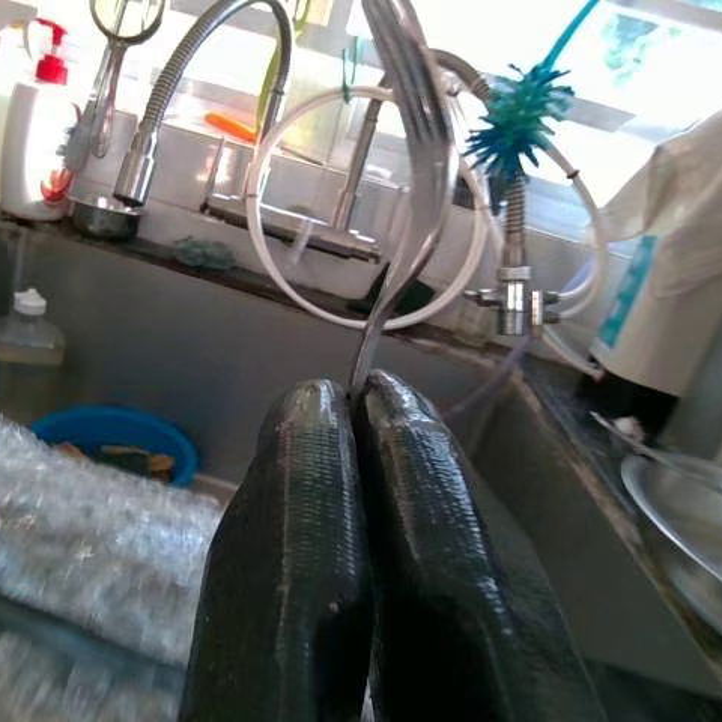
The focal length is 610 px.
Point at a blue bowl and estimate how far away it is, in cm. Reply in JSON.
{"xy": [143, 427], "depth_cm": 62.5}
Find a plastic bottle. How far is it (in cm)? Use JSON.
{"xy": [23, 349], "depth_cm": 58.5}
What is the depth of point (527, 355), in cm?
58.2
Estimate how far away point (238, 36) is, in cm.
62.0
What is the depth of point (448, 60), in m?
0.495
